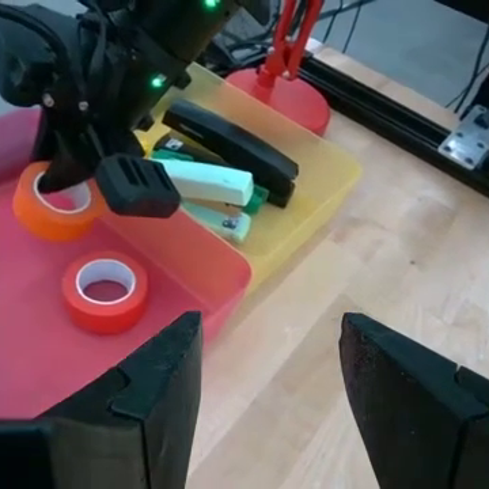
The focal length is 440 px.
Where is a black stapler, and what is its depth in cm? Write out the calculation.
Pixel: (231, 136)
Endpoints: (175, 101), (292, 189)
Span in the image = sqrt((292 - 175)**2 + (189 - 101)**2) = 146 px
Real span ~ 14.8 cm
Distance = focal length * real span / span in the image = 440 * 14.8 / 146 = 44.6 cm
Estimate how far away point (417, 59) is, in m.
3.04
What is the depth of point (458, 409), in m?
0.06
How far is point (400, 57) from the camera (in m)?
3.00
